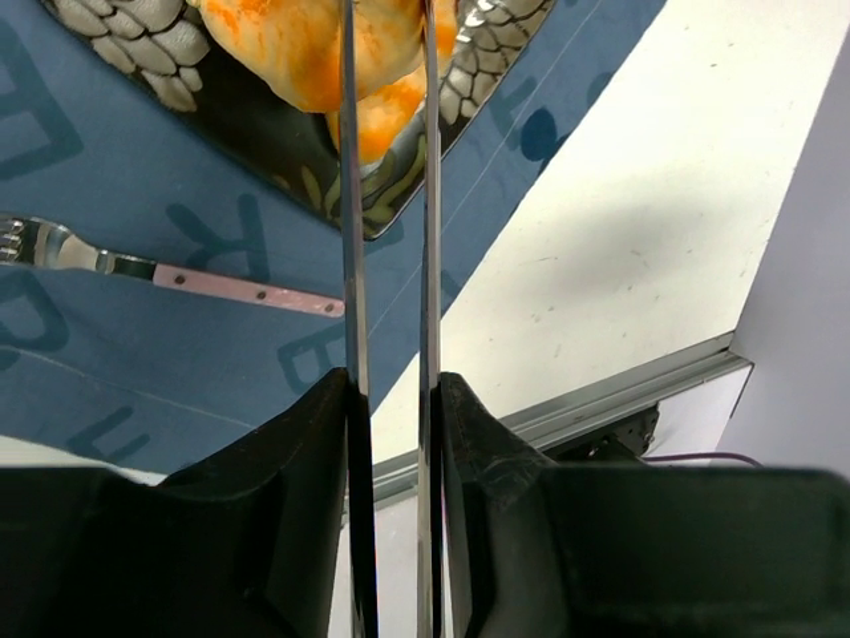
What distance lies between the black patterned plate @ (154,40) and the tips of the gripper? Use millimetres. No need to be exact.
187 mm.
